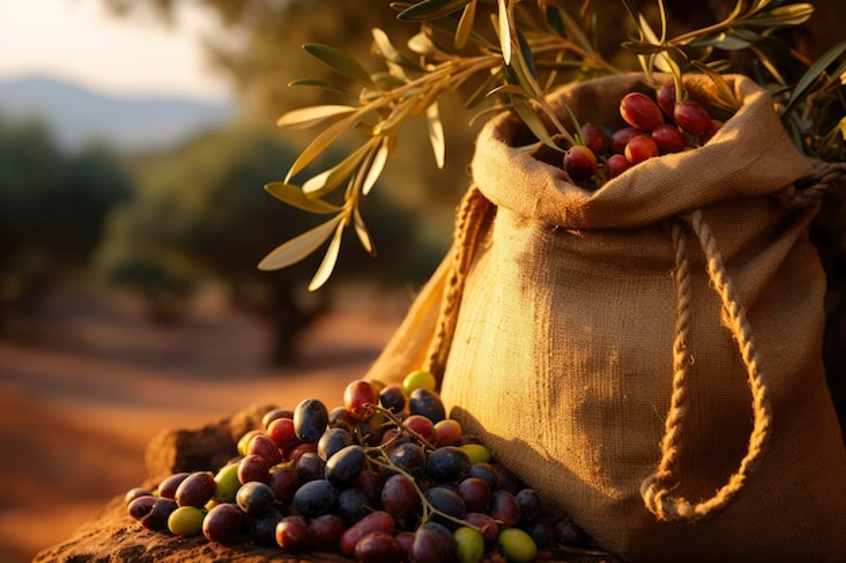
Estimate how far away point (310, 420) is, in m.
0.79
